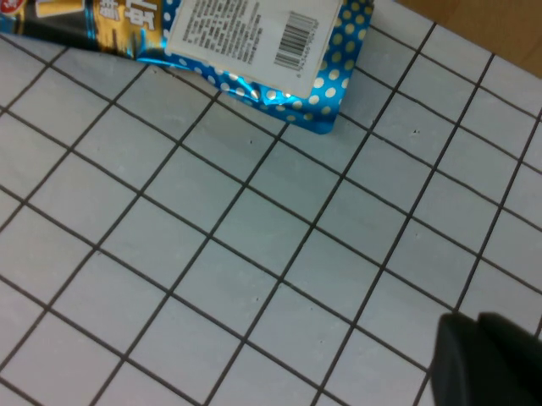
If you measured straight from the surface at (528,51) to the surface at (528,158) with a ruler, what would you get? 7.7 cm
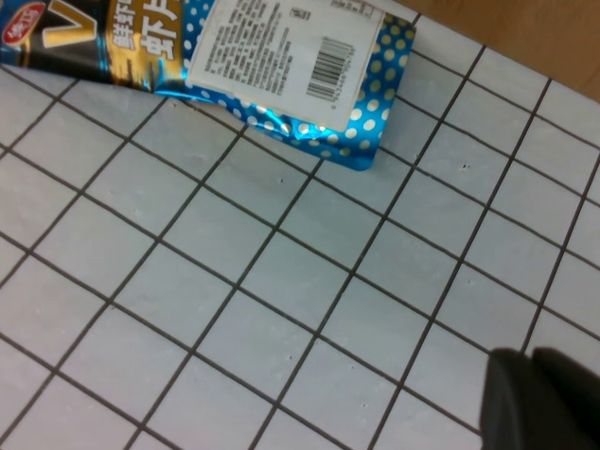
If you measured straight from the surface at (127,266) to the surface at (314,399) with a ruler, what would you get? 11.6 cm
